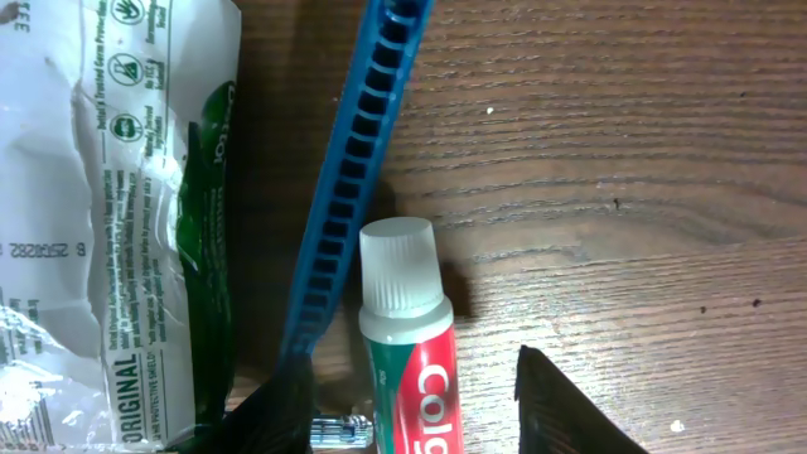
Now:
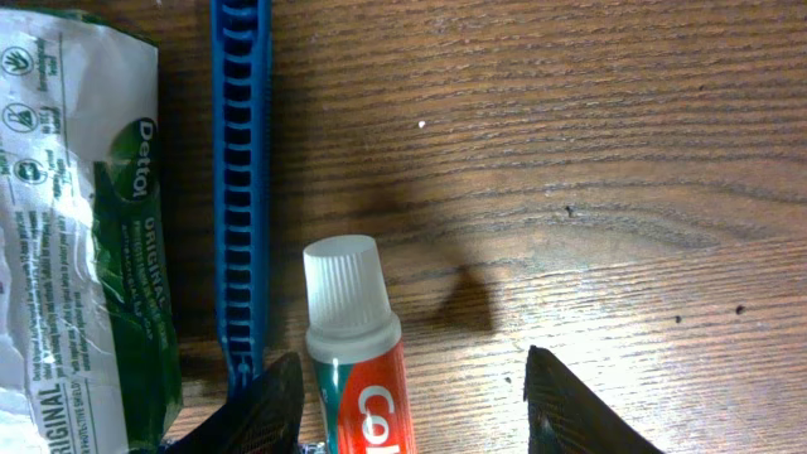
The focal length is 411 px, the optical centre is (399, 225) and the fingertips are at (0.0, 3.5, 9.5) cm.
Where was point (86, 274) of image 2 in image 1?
[164, 241]
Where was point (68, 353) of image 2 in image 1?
[146, 323]
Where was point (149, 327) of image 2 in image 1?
[219, 300]
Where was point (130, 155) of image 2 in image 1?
[218, 119]
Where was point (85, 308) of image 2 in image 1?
[163, 276]
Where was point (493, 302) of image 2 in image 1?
[540, 288]
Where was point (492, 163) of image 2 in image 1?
[551, 153]
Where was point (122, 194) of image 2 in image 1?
[206, 159]
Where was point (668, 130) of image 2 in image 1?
[711, 132]
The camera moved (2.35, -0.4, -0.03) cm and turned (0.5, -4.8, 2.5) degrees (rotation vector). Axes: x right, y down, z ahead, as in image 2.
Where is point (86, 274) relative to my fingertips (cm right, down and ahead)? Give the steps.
Same point in image 1: (164, 241)
Lens distortion: small
Corrected for the turn = (164, 241) rotated by (-0.5, 4.8, -2.5) degrees = (209, 253)
Shift in x = 209 − 86 = 123 px
Pixels from centre = 209 − 399 = -190 px
Depth = (focal length × move right − pixels from centre × move ahead) / shift = (411 × 2.35 − (-190) × (-0.03)) / 123 = (965.85 − 5.7) / 123 = 960.15 / 123 = 7.8 cm
Right of the camera = (x − centre x) × depth / focal length = (86 − 399) × 7.8 / 411 = -5.9 cm
Down from the camera = (y − centre y) × depth / focal length = (274 − 225) × 7.8 / 411 = 0.9 cm
Offset = (right, down, depth) − fingertips = (-5.9, 0.9, 7.8) − (0.0, 3.5, 9.5) = (-5.9, -2.6, -1.7) cm
Between the fingers? no
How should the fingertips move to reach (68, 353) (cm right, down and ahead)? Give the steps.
Same point in image 1: (146, 323)
Lens distortion: small
Corrected for the turn = (146, 323) rotated by (-0.5, 4.8, -2.5) degrees = (195, 332)
Shift in x = 195 − 68 = 127 px
Pixels from centre = 195 − 399 = -204 px
Depth = (focal length × move right − pixels from centre × move ahead) / shift = (411 × 2.35 − (-204) × (-0.03)) / 127 = (965.85 − 6.12) / 127 = 959.73 / 127 = 7.6 cm
Right of the camera = (x − centre x) × depth / focal length = (68 − 399) × 7.6 / 411 = -6.1 cm
Down from the camera = (y − centre y) × depth / focal length = (353 − 225) × 7.6 / 411 = 2.4 cm
Offset = (right, down, depth) − fingertips = (-6.1, 2.4, 7.6) − (0.0, 3.5, 9.5) = (-6.1, -1.1, -1.9) cm
Between the fingers? no
